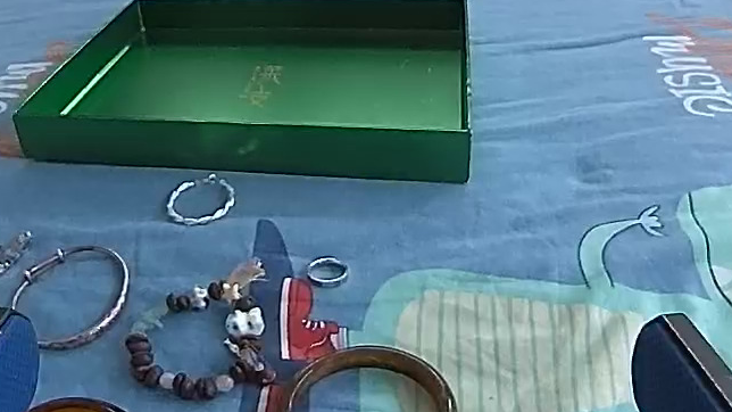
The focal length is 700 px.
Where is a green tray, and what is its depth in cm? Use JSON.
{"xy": [277, 84], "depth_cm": 52.2}
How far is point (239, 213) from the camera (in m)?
0.388
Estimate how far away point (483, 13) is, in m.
0.636
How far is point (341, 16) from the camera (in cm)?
59.7
